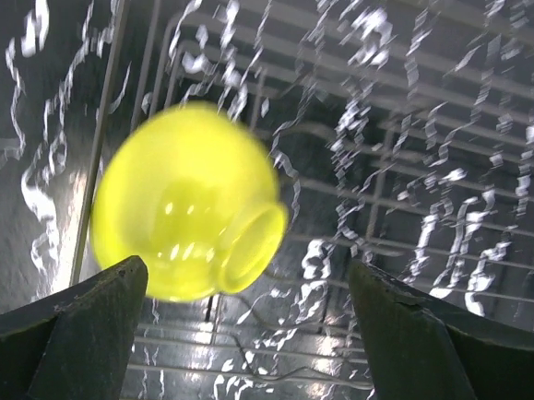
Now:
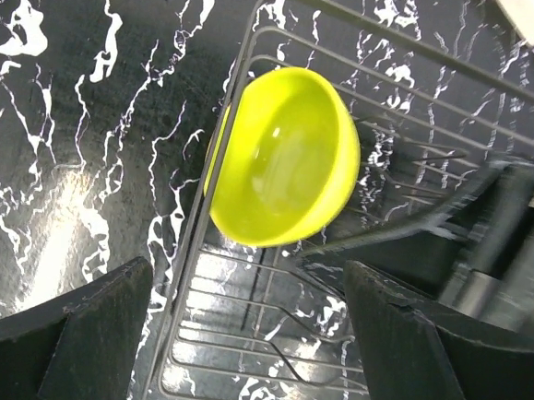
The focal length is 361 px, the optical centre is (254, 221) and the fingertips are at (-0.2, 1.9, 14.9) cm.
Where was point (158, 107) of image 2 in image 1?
[99, 76]
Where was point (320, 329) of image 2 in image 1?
[298, 310]
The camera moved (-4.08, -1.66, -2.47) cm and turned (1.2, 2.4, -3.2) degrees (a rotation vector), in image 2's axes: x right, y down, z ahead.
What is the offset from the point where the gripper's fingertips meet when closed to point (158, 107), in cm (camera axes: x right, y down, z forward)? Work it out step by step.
Same point in image 1: (99, 76)
Lens distortion: small
With the camera's turn undone = (99, 76) rotated by (-1.2, -2.4, 3.2) degrees = (90, 73)
Disparity in x = 90 - 158 = -68 px
Pixels from centre = 90 - 254 = -164 px
Depth = (focal length * move right - pixels from centre * move ahead) / disparity = (361 * (-4.08) - (-164) * (-2.47)) / (-68) = (-1472.88 - 405.08) / (-68) = -1877.96 / (-68) = 27.6 cm
Right of the camera = (x - centre x) * depth / focal length = (158 - 254) * 27.6 / 361 = -7.3 cm
Down from the camera = (y - centre y) * depth / focal length = (107 - 221) * 27.6 / 361 = -8.7 cm
From the fingertips = (right, down, depth) - fingertips = (-7.3, -8.7, 27.6) - (-0.2, 1.9, 14.9) = (-7.1, -10.6, 12.7) cm
If I closed now, would that point be between the fingertips? no
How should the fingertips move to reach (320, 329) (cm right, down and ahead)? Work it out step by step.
Same point in image 1: (298, 310)
Lens distortion: small
With the camera's turn undone = (298, 310) rotated by (-1.2, -2.4, 3.2) degrees = (278, 320)
Disparity in x = 278 - 320 = -42 px
Pixels from centre = 278 - 254 = 24 px
Depth = (focal length * move right - pixels from centre * move ahead) / disparity = (361 * (-4.08) - 24 * (-2.47)) / (-42) = (-1472.88 - (-59.28)) / (-42) = -1413.6 / (-42) = 33.7 cm
Right of the camera = (x - centre x) * depth / focal length = (320 - 254) * 33.7 / 361 = 6.2 cm
Down from the camera = (y - centre y) * depth / focal length = (329 - 221) * 33.7 / 361 = 10.1 cm
From the fingertips = (right, down, depth) - fingertips = (6.2, 10.1, 33.7) - (-0.2, 1.9, 14.9) = (6.4, 8.2, 18.8) cm
If I closed now, would that point be between the fingertips? no
